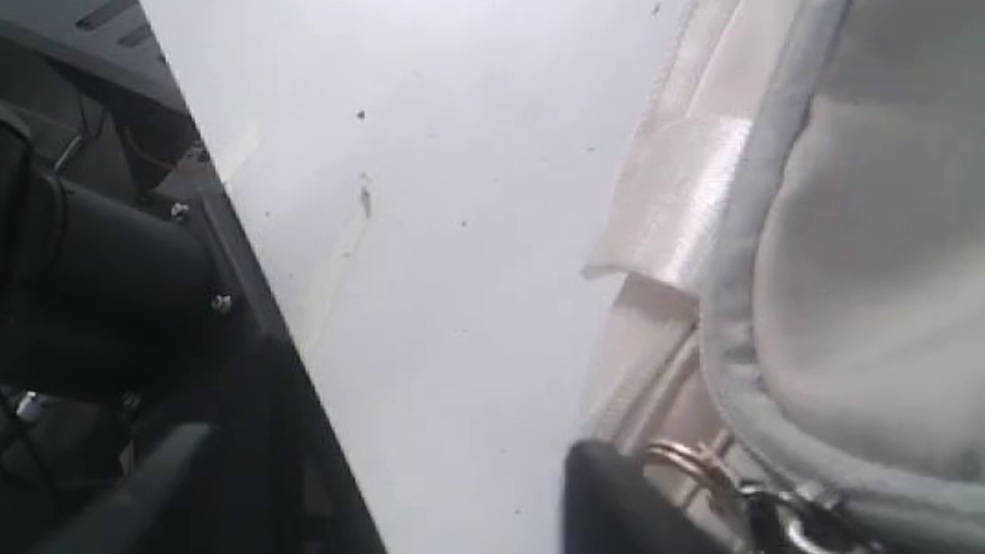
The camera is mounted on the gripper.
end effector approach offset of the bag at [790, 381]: 1.5 cm.
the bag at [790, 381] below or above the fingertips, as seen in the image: Above.
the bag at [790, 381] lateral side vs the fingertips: Right.
